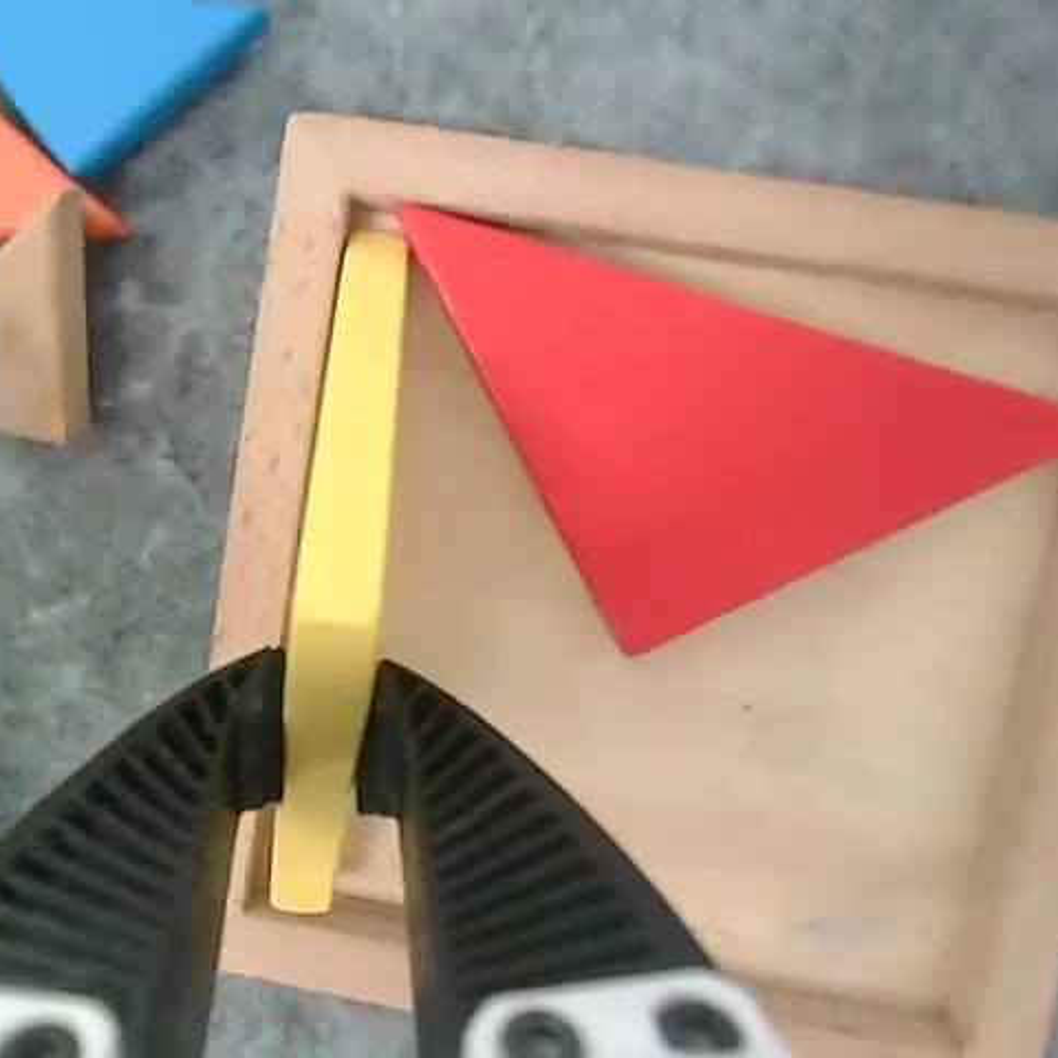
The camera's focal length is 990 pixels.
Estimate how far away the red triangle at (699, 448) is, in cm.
13.2
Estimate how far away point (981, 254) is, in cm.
12.7
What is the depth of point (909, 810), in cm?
14.0
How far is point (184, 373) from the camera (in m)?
0.15
